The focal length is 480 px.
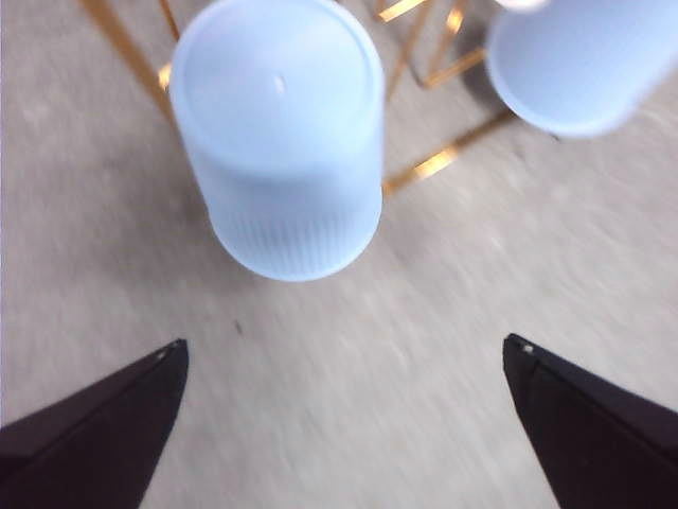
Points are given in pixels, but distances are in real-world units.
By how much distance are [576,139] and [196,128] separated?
24.8 centimetres

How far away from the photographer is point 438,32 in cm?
30.2

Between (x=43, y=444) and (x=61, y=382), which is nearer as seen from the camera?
(x=43, y=444)

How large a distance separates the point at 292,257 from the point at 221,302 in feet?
0.292

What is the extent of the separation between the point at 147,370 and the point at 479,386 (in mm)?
208

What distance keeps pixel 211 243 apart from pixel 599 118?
8.52 inches

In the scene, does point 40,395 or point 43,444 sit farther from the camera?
point 40,395

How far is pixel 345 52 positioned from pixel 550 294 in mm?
203

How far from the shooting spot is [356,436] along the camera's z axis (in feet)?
0.869

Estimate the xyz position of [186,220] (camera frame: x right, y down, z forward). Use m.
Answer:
(-0.092, -0.020, 0.277)

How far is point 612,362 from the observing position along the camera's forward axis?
278 mm

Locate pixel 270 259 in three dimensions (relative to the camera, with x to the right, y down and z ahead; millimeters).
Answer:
(-32, 2, 204)

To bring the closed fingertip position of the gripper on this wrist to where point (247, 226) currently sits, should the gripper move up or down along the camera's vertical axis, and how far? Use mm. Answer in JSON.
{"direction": "up", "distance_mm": 37}

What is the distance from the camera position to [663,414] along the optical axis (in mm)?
88

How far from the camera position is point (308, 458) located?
26.2 centimetres

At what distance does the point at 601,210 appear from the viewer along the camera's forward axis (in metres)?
0.290

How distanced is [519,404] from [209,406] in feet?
0.620

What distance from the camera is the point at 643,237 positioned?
0.950 feet

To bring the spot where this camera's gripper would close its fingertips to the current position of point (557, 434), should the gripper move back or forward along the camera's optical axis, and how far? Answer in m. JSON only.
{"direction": "back", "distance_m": 0.026}

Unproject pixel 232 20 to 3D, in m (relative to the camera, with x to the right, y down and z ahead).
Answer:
(-0.032, -0.066, 0.135)

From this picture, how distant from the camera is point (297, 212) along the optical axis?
0.159 m

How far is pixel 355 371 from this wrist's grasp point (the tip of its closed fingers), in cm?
14.2

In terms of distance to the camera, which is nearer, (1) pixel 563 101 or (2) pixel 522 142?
(1) pixel 563 101

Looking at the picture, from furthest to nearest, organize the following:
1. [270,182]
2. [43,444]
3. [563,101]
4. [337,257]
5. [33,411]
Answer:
1. [33,411]
2. [563,101]
3. [337,257]
4. [270,182]
5. [43,444]

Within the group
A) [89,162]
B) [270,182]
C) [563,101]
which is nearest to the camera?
[270,182]

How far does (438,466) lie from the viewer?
265 mm

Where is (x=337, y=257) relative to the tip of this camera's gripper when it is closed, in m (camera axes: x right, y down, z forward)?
(-0.004, -0.026, 0.080)
